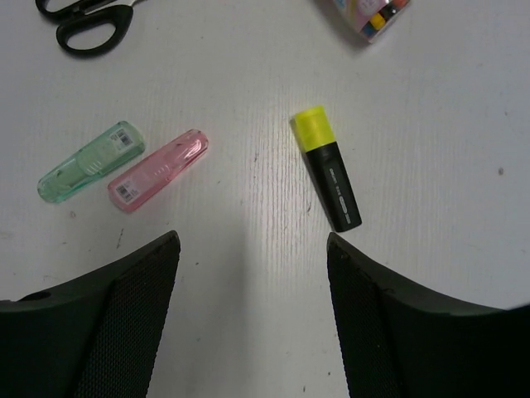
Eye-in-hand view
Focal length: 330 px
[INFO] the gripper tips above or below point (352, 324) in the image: above
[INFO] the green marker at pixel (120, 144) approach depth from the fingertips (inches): 4.2
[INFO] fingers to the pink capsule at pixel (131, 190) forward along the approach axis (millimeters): 79
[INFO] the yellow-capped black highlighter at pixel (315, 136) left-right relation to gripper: right
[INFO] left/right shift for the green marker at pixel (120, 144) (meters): left 0.103
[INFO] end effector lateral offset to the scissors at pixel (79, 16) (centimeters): left 13.8
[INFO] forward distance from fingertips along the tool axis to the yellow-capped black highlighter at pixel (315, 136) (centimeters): 12.7
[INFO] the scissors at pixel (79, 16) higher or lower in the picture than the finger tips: higher
